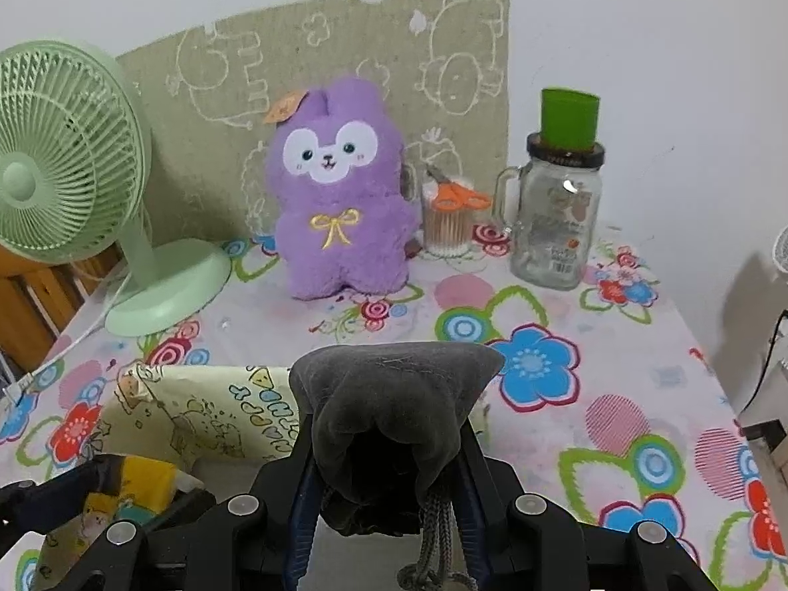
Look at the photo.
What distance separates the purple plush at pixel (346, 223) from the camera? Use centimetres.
35.6 centimetres or so.
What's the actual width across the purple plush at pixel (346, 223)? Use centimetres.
Around 11.7 centimetres across.
